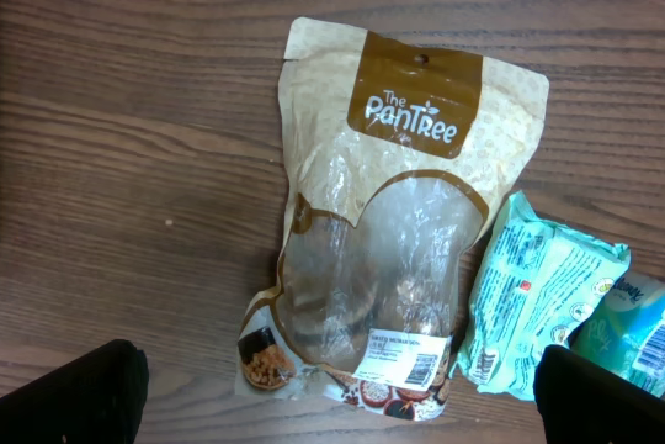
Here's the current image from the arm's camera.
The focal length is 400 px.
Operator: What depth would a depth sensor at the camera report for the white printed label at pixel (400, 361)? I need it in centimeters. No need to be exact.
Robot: 23
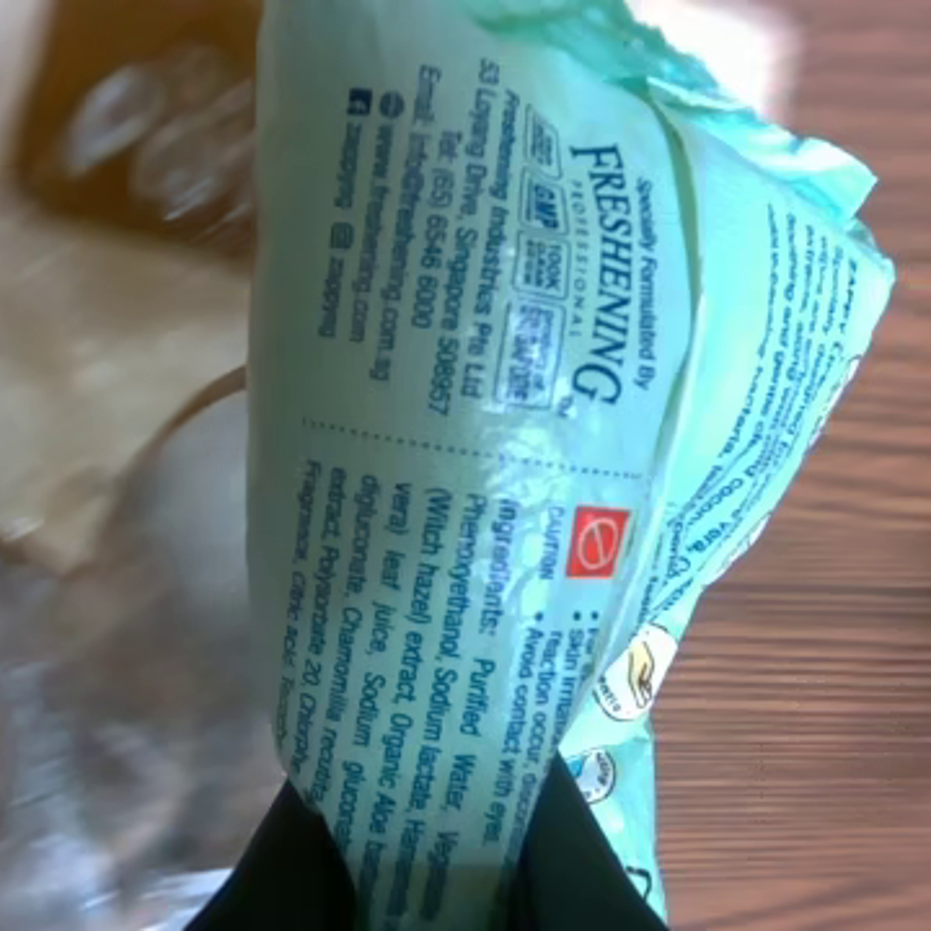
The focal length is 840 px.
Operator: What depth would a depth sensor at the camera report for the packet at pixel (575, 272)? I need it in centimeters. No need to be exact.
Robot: 6
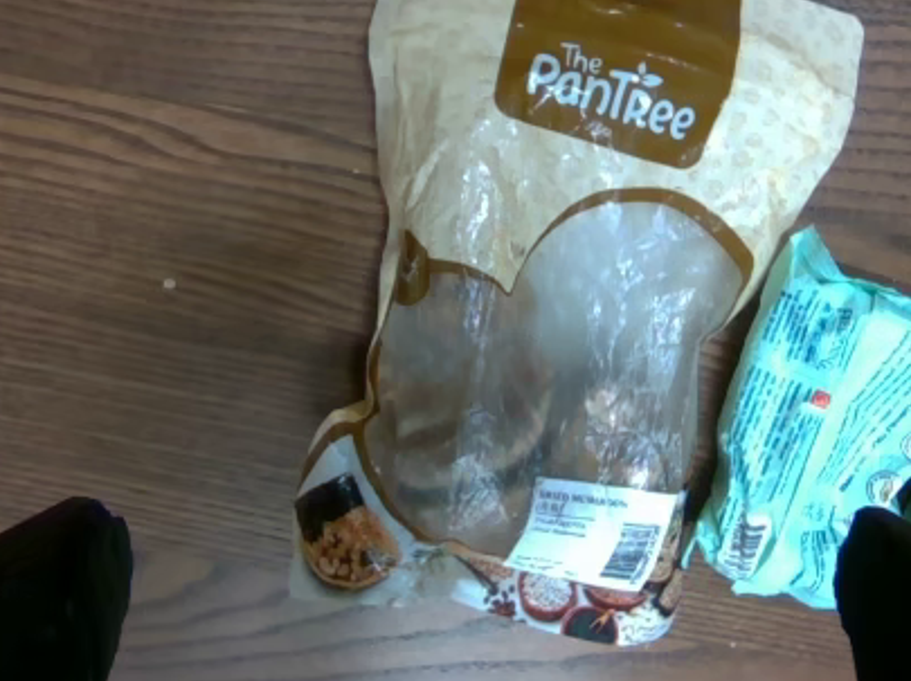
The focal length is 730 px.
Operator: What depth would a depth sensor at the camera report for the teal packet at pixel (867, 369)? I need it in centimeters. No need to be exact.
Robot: 22
